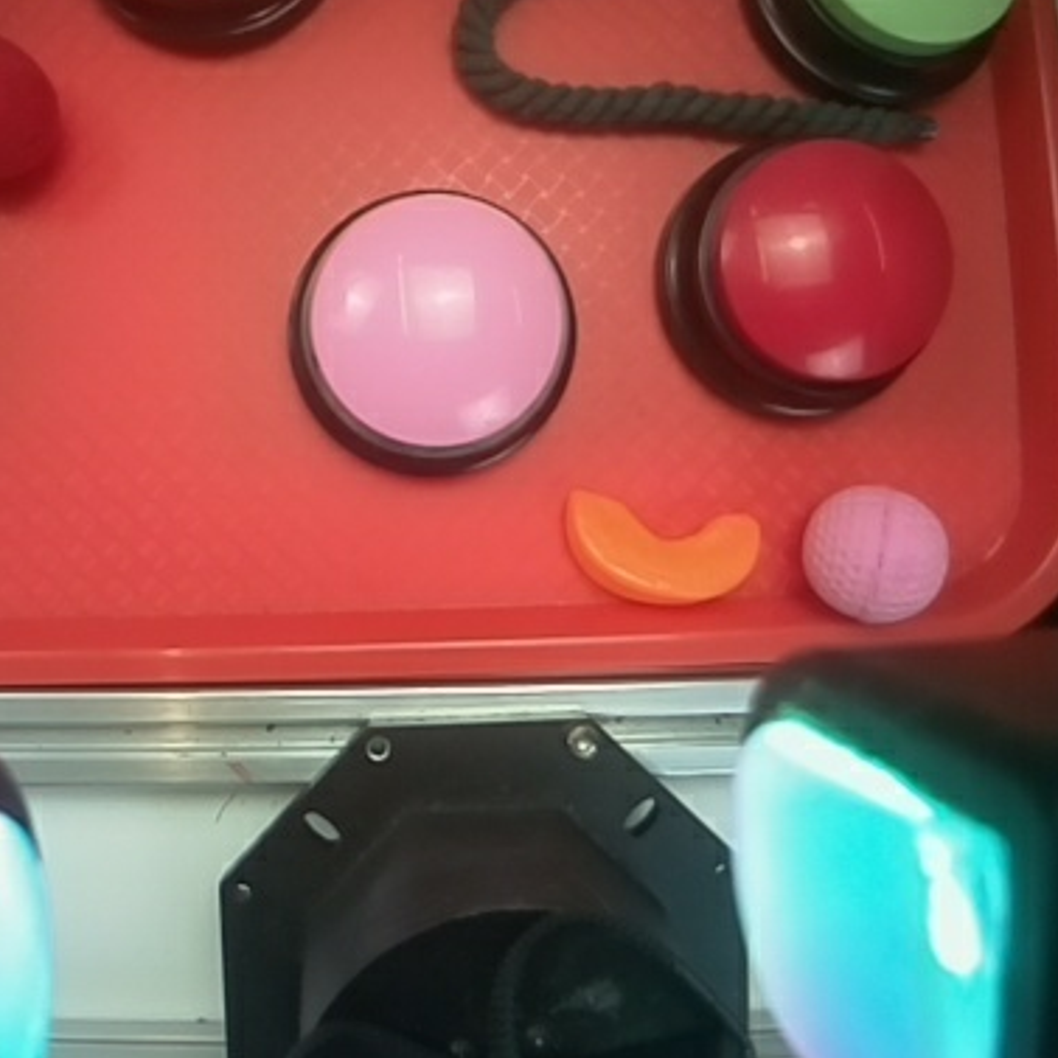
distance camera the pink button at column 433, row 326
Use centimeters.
26.2cm

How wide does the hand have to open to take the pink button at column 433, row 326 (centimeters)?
7.9cm

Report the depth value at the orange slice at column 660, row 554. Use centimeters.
28.3cm

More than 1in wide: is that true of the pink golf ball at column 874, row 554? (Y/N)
Y

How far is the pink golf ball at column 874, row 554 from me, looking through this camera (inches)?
10.2in

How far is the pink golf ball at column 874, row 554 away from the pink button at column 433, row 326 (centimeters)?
14.1cm

